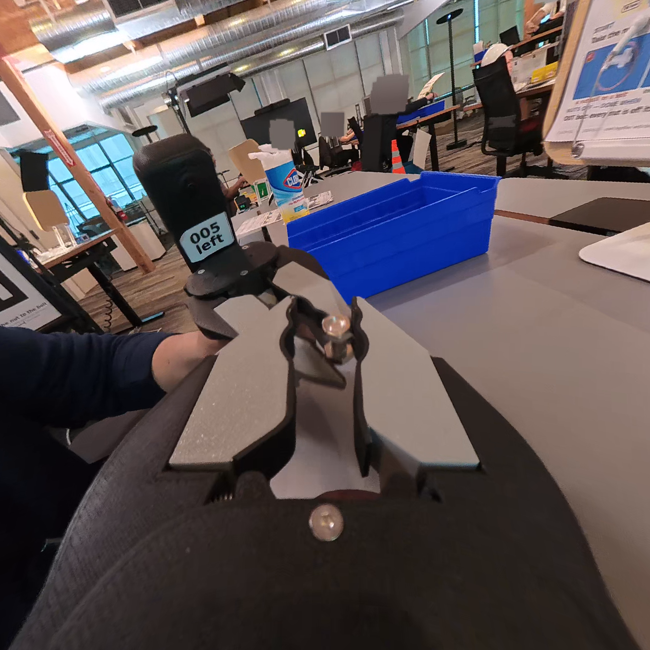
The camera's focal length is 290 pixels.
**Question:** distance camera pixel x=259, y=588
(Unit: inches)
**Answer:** Estimated at 1.7in.

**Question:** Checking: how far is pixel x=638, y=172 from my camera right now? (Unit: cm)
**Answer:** 177.0cm or so.

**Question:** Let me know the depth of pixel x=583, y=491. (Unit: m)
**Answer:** Around 0.168m.

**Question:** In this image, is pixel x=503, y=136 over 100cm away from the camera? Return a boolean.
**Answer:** true

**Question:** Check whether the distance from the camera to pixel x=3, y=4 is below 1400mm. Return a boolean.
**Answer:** false

